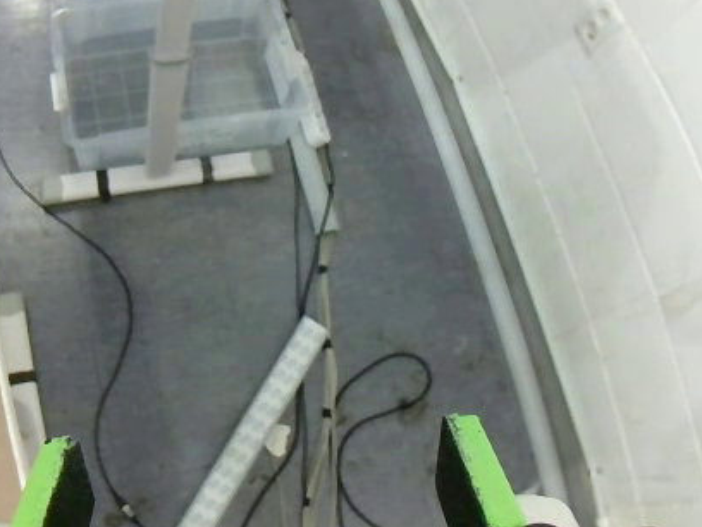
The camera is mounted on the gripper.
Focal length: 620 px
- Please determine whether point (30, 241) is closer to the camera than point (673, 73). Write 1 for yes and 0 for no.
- 0
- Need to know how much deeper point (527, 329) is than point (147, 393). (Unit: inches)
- Approx. 11.0 inches.
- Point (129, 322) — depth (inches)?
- Approx. 46.5 inches.
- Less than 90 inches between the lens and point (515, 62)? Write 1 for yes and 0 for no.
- 1
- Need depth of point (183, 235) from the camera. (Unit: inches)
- Approx. 50.3 inches.
